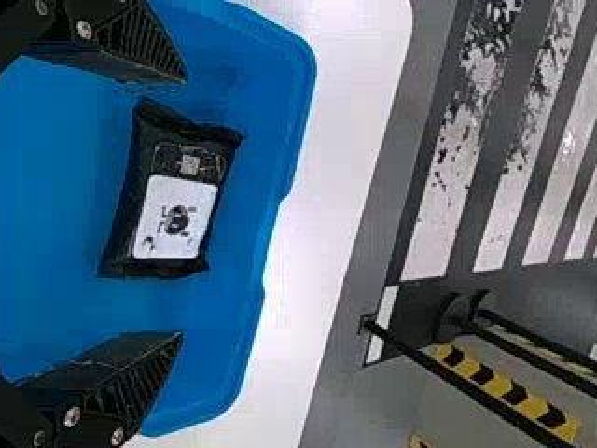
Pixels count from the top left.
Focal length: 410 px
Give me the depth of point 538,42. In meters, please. 2.09 meters.
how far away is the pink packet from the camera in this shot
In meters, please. I can't find the pink packet in this picture.
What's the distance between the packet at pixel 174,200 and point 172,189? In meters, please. 0.01 meters.
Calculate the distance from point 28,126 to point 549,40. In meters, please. 2.65 meters.
